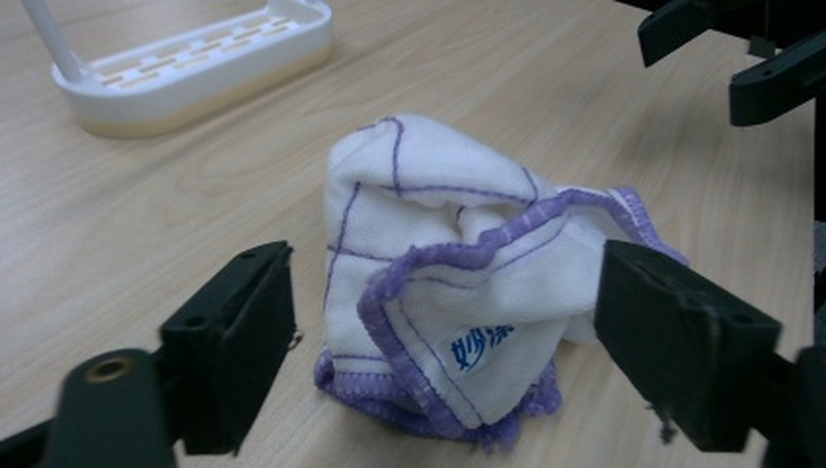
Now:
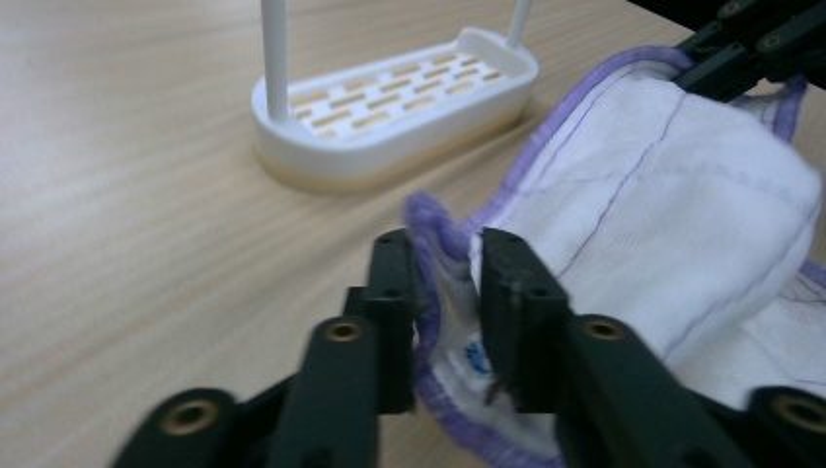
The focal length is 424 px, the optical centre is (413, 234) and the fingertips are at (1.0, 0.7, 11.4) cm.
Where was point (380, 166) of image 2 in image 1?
[179, 108]
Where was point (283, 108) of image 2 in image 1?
[73, 68]
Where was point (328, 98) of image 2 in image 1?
[139, 65]
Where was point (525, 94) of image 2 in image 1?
[326, 36]
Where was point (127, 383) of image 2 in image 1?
out of view
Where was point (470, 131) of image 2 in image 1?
[275, 72]
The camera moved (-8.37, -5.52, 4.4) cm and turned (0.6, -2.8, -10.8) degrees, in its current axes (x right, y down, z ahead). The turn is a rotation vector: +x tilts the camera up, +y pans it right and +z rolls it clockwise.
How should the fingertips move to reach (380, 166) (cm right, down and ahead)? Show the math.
Match in image 1: (179, 108)
Lens distortion: small
With the camera's turn undone = (179, 108) rotated by (-0.6, 2.8, 10.8) degrees = (232, 77)
Disparity in x = 232 - 380 = -148 px
Pixels from centre = 232 - 413 = -181 px
Depth = (focal length * move right - pixels from centre * move ahead) / disparity = (424 * (-8.37) - (-181) * 4.4) / (-148) = (-3548.88 - (-796.4)) / (-148) = -2752.48 / (-148) = 18.6 cm
Right of the camera = (x - centre x) * depth / focal length = (380 - 413) * 18.6 / 424 = -1.4 cm
Down from the camera = (y - centre y) * depth / focal length = (166 - 234) * 18.6 / 424 = -3.0 cm
From the fingertips = (right, down, depth) - fingertips = (-1.4, -3.0, 18.6) - (1.0, 0.7, 11.4) = (-2.4, -3.7, 7.2) cm
Between the fingers? no
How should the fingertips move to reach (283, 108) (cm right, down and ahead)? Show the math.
Match in image 1: (73, 68)
Lens distortion: small
With the camera's turn undone = (73, 68) rotated by (-0.6, 2.8, 10.8) degrees = (142, 22)
Disparity in x = 142 - 283 = -141 px
Pixels from centre = 142 - 413 = -271 px
Depth = (focal length * move right - pixels from centre * move ahead) / disparity = (424 * (-8.37) - (-271) * 4.4) / (-141) = (-3548.88 - (-1192.4)) / (-141) = -2356.48 / (-141) = 16.7 cm
Right of the camera = (x - centre x) * depth / focal length = (283 - 413) * 16.7 / 424 = -5.1 cm
Down from the camera = (y - centre y) * depth / focal length = (108 - 234) * 16.7 / 424 = -5.0 cm
From the fingertips = (right, down, depth) - fingertips = (-5.1, -5.0, 16.7) - (1.0, 0.7, 11.4) = (-6.1, -5.7, 5.3) cm
Between the fingers? no
